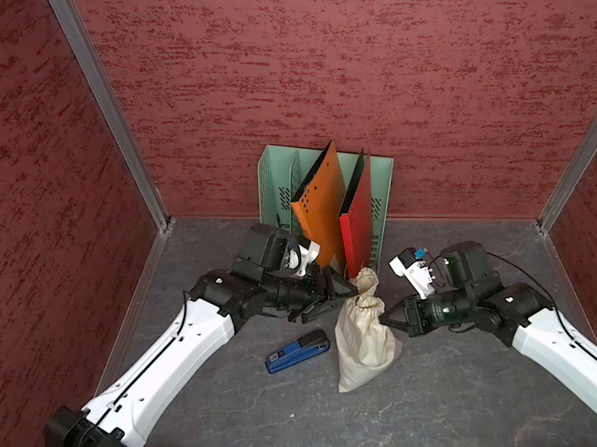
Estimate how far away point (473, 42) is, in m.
0.862
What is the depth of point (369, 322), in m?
0.736
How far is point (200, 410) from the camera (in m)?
0.869
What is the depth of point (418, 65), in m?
0.899
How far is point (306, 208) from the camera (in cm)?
86.3
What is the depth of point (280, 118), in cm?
100.1
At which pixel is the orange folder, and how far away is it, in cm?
(321, 200), 93.3 cm
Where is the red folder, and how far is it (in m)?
(355, 216), 0.841 m
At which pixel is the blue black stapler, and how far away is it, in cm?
(315, 343), 94.0 cm
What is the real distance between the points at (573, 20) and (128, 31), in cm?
93.1
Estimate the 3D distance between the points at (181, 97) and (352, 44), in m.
0.422
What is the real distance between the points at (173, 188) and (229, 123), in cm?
30.2
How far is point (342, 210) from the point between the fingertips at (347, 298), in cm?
19.4
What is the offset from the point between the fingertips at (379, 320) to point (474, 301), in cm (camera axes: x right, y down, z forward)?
12.2, -5.2, -15.4
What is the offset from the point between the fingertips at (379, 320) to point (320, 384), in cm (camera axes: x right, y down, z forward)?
-11.7, 17.1, 16.2
